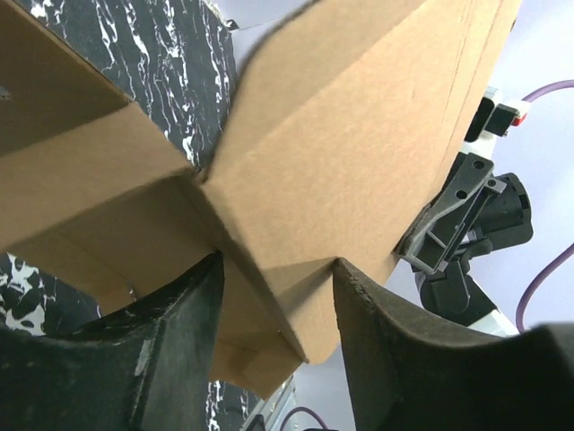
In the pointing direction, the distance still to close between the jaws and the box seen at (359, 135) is 10 mm.
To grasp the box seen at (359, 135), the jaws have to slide right.
